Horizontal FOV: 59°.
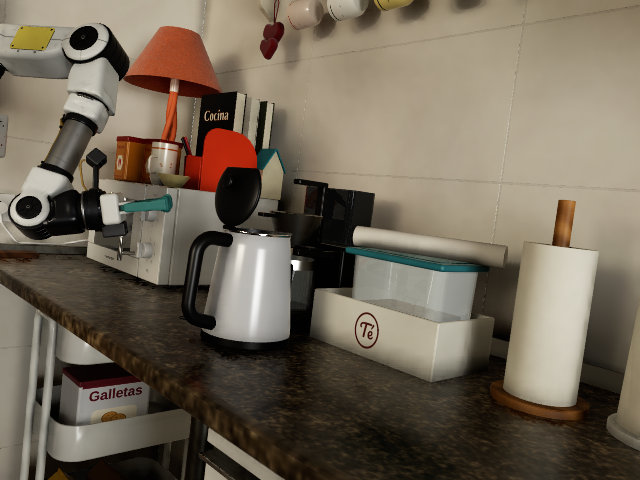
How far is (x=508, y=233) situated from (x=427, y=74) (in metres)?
0.426

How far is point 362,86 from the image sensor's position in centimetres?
145.9

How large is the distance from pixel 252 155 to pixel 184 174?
7.92 inches

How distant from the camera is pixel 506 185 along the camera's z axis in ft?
3.783

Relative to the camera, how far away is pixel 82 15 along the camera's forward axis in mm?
1769

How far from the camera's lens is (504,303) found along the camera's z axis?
3.755 ft

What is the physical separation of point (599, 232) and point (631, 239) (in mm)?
55

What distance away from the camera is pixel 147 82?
1824mm

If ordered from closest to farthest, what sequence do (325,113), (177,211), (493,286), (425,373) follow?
(425,373), (493,286), (177,211), (325,113)

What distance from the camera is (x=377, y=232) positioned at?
1.061 meters

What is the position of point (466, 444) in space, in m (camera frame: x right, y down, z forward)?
(0.170, 0.237, 0.658)

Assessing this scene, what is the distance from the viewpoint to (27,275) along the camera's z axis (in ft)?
4.524

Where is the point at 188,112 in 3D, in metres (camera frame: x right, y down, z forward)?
(-0.477, -0.462, 2.056)

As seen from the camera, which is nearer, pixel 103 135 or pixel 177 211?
pixel 177 211

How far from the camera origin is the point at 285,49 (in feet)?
5.569

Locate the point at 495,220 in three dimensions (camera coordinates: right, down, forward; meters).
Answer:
(0.362, -0.040, 1.168)

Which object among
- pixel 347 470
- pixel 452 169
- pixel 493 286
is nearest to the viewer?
pixel 347 470

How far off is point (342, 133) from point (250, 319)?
0.725m

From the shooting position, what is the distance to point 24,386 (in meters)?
1.792

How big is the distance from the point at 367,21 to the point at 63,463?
1.703 m

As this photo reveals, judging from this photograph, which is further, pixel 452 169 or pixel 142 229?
pixel 142 229

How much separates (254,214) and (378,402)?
2.860 ft
